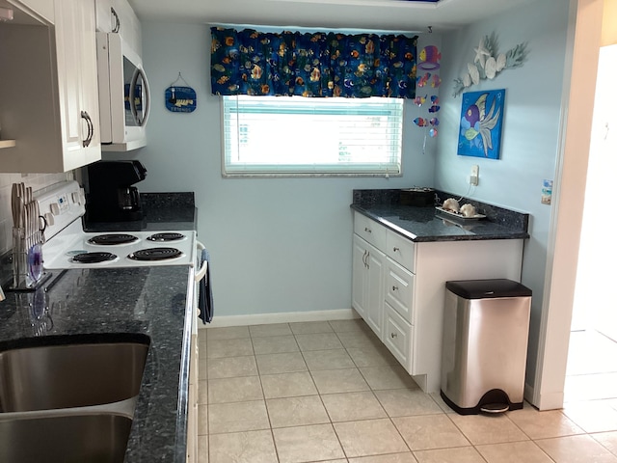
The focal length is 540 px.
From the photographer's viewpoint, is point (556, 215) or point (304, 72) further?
point (304, 72)

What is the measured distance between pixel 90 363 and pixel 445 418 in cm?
195

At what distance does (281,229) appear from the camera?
13.1ft

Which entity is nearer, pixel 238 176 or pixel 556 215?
pixel 556 215

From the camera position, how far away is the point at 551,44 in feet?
8.91

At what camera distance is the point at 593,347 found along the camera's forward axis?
369 cm

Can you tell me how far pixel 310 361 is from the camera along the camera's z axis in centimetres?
346

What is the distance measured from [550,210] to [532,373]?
2.94ft

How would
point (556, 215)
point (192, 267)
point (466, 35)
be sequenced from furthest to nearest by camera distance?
point (466, 35) → point (556, 215) → point (192, 267)

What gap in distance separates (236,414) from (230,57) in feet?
7.42

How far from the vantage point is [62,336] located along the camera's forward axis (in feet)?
4.92

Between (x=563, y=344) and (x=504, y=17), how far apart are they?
1869 millimetres

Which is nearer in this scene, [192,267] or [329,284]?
[192,267]

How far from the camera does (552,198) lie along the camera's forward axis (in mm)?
2727

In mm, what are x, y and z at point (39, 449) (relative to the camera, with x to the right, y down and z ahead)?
(-592, 478, 1186)

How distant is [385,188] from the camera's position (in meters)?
4.07

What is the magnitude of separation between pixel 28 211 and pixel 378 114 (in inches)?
106

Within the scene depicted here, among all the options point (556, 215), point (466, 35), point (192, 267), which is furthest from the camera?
point (466, 35)

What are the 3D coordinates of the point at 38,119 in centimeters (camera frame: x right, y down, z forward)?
(-72, -30, 144)

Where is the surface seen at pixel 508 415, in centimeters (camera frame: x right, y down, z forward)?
(105, 96, 283)

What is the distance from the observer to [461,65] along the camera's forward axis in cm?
365

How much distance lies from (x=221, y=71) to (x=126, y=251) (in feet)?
5.29

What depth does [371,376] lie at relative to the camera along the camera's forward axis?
326 cm
